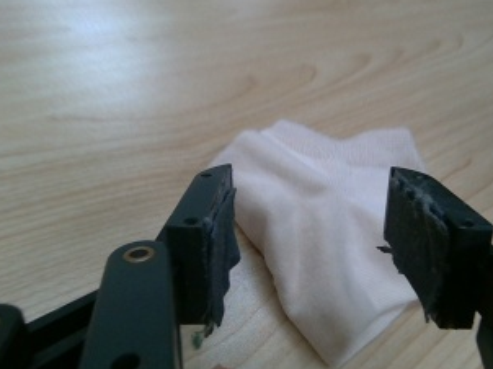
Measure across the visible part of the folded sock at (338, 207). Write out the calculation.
Physical size ≈ 9.8 cm
Opposite edges: (294, 123), (396, 316)
Apparent size = √((396 - 294)² + (316 - 123)²) = 218 px
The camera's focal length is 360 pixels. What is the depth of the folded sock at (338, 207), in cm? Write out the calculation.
Distance = focal length × physical size / apparent size = 360 × 9.8 / 218 = 16.2 cm
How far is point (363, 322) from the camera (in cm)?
12.3
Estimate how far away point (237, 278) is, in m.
0.125
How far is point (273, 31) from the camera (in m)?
0.221
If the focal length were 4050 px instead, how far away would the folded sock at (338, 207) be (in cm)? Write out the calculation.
Distance = focal length × physical size / apparent size = 4050 × 9.8 / 218 = 182.1 cm
